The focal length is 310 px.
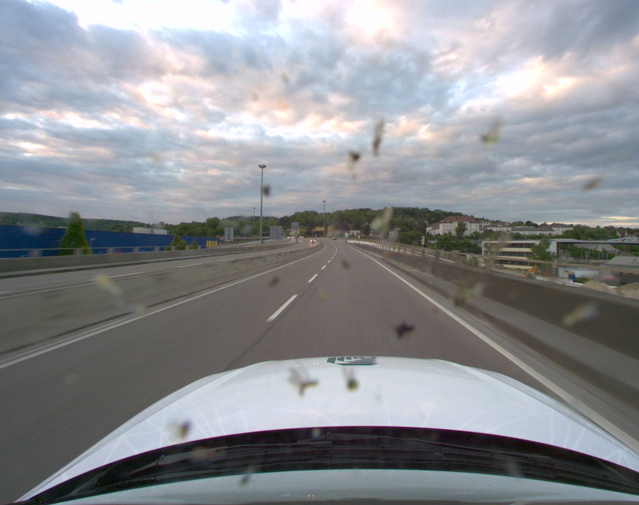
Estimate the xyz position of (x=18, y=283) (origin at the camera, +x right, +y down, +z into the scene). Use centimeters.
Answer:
(-1081, 108, 1226)

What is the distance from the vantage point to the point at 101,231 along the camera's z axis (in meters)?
73.8

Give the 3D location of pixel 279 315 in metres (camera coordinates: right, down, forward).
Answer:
(-0.80, 1.30, 6.63)

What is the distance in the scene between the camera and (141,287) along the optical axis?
29.1ft

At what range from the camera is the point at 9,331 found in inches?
216

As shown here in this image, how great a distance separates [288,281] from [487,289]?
7662 mm

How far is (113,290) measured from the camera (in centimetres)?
791

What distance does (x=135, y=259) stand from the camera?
22889mm

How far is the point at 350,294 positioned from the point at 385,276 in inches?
190

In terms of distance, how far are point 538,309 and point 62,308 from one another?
8969 millimetres

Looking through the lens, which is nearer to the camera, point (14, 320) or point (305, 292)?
point (14, 320)

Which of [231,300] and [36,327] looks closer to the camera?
[36,327]

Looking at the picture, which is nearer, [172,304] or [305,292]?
[172,304]

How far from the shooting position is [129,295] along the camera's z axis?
839 centimetres

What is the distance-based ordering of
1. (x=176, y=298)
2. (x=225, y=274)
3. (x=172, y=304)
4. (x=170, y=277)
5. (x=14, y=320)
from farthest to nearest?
(x=225, y=274), (x=170, y=277), (x=176, y=298), (x=172, y=304), (x=14, y=320)

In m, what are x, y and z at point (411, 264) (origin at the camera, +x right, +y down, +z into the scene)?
(5.04, 0.63, 16.07)

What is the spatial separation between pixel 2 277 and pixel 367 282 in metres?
15.1

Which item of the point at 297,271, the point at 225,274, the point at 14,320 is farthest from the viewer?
the point at 297,271

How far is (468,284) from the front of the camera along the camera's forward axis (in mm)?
8114

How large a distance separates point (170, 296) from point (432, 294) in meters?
7.38

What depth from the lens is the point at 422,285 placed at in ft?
33.8

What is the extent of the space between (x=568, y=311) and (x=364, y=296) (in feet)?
16.2

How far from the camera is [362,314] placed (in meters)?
6.50
